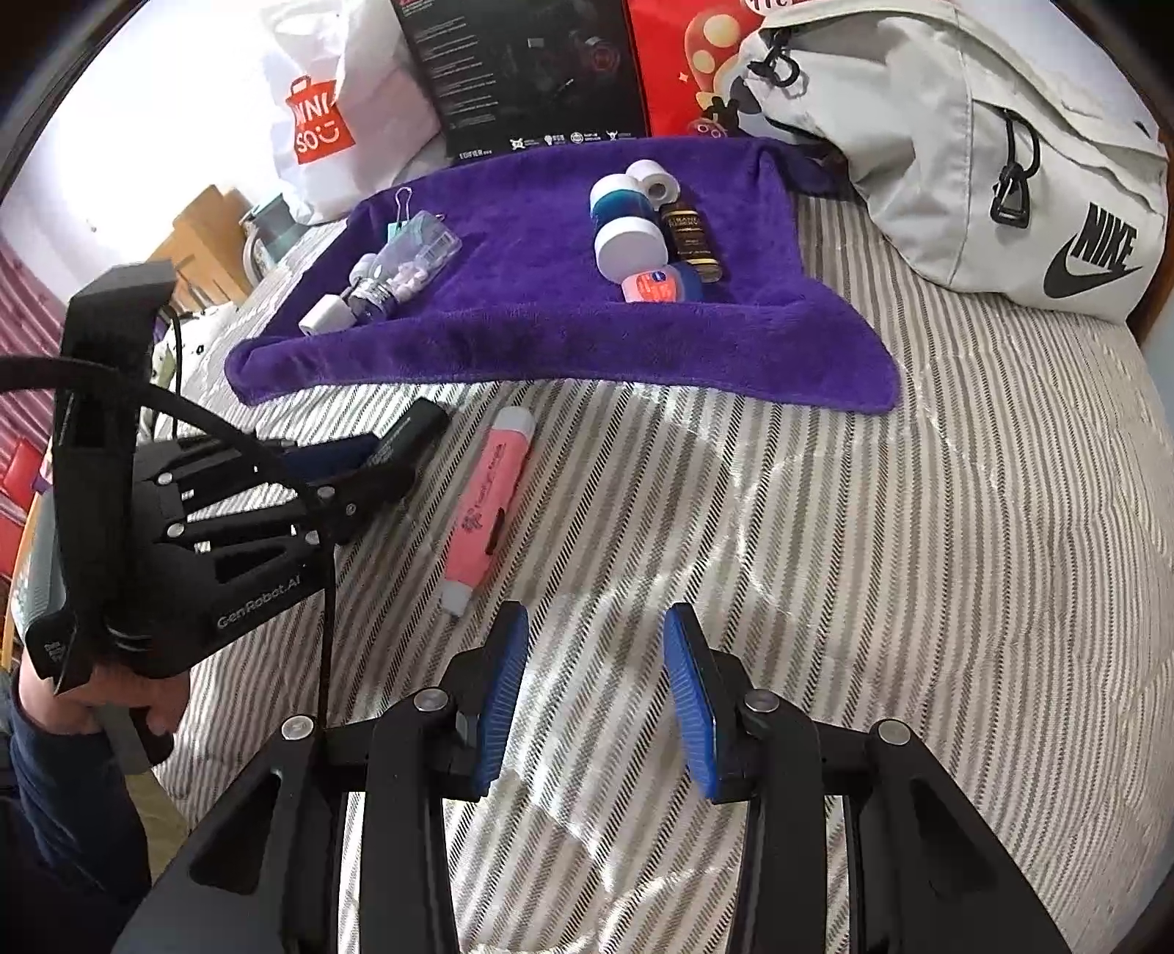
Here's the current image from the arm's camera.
The real-world width of the pink tube at [483, 508] is close to 2 centimetres.
The distance from the camera to the pink tube at [483, 508] is 17 centimetres.
